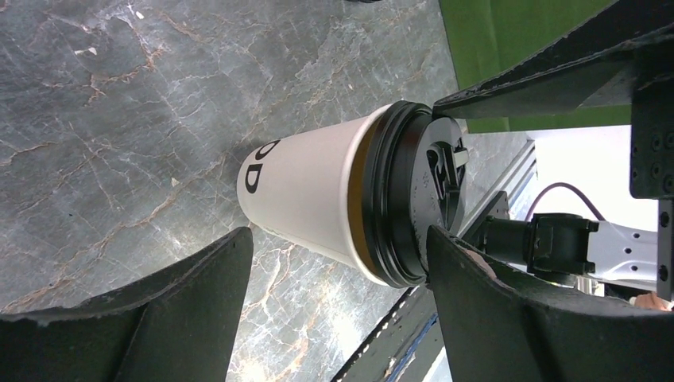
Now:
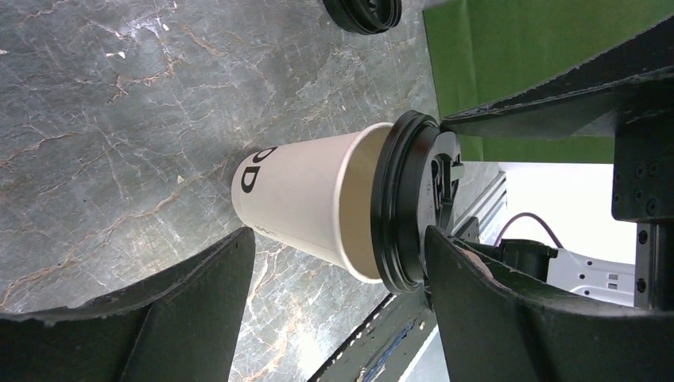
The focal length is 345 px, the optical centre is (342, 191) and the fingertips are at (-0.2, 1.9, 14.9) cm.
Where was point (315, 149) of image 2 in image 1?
[319, 141]
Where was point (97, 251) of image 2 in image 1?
[91, 266]
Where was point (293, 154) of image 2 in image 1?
[296, 148]
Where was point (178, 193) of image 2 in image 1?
[174, 197]
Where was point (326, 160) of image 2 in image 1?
[330, 153]
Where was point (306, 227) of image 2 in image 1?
[312, 227]
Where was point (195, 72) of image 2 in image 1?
[179, 63]
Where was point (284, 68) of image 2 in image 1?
[279, 48]
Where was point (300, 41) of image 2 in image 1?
[296, 17]
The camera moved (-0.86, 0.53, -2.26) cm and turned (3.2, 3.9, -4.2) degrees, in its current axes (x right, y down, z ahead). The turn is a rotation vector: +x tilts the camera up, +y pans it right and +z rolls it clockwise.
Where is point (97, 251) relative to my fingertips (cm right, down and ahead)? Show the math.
Same point in image 1: (91, 266)
Lens distortion: small
Without the rotation = (91, 266) rotated by (-3.2, -3.9, 4.2) degrees = (44, 270)
Disparity in x = 44 - 97 = -53 px
Pixels from centre = 44 - 342 = -298 px
Depth = (focal length * move right - pixels from centre * move ahead) / disparity = (345 * (-0.86) - (-298) * (-2.26)) / (-53) = (-296.7 - 673.48) / (-53) = -970.18 / (-53) = 18.3 cm
Right of the camera: about -13.2 cm
Down from the camera: about 3.2 cm
From the fingertips = (right, down, depth) - fingertips = (-13.2, 3.2, 18.3) - (-0.2, 1.9, 14.9) = (-13.0, 1.3, 3.4) cm
Between the fingers? no
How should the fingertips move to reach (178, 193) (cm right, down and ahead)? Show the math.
Same point in image 1: (174, 197)
Lens distortion: small
Without the rotation = (174, 197) rotated by (-3.2, -3.9, 4.2) degrees = (143, 203)
Disparity in x = 143 - 178 = -35 px
Pixels from centre = 143 - 342 = -199 px
Depth = (focal length * move right - pixels from centre * move ahead) / disparity = (345 * (-0.86) - (-199) * (-2.26)) / (-35) = (-296.7 - 449.74) / (-35) = -746.44 / (-35) = 21.3 cm
Right of the camera = (x - centre x) * depth / focal length = (178 - 342) * 21.3 / 345 = -10.1 cm
Down from the camera = (y - centre y) * depth / focal length = (193 - 191) * 21.3 / 345 = 0.1 cm
From the fingertips = (right, down, depth) - fingertips = (-10.1, 0.1, 21.3) - (-0.2, 1.9, 14.9) = (-9.9, -1.8, 6.4) cm
Between the fingers? no
